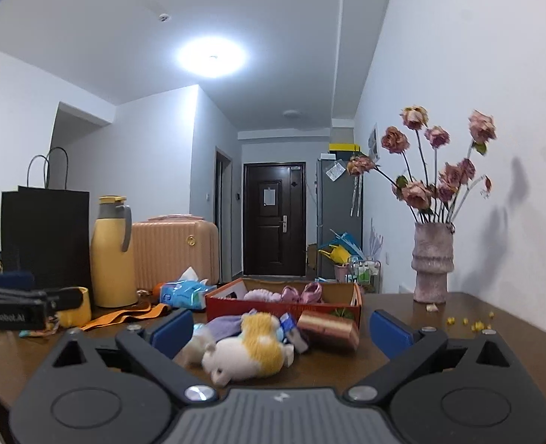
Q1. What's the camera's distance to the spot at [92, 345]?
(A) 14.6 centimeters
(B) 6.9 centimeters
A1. (B)

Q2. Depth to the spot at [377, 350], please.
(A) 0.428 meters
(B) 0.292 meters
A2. (A)

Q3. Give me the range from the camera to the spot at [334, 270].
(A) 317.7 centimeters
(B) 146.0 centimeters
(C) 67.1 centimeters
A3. (A)

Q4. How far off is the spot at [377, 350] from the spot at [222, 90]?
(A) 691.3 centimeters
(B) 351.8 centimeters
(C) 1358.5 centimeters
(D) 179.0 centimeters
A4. (B)

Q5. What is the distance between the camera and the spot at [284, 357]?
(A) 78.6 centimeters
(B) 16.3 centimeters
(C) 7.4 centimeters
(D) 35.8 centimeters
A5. (D)

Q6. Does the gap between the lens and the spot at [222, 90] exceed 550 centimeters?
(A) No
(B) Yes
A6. (A)

